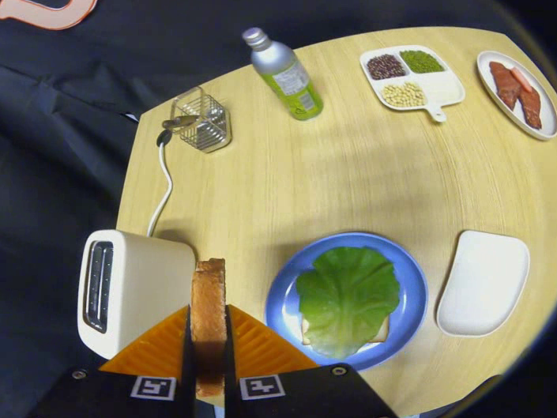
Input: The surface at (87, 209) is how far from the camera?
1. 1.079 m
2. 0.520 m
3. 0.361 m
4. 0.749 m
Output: 4
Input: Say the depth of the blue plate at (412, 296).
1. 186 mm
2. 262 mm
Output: 2
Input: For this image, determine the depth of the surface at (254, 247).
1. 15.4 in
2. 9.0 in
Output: 1
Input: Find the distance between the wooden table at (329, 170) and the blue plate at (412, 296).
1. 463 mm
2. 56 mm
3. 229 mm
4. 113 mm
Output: 3
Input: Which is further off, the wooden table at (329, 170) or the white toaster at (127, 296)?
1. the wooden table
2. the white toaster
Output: 1
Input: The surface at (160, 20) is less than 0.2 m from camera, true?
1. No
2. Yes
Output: 1
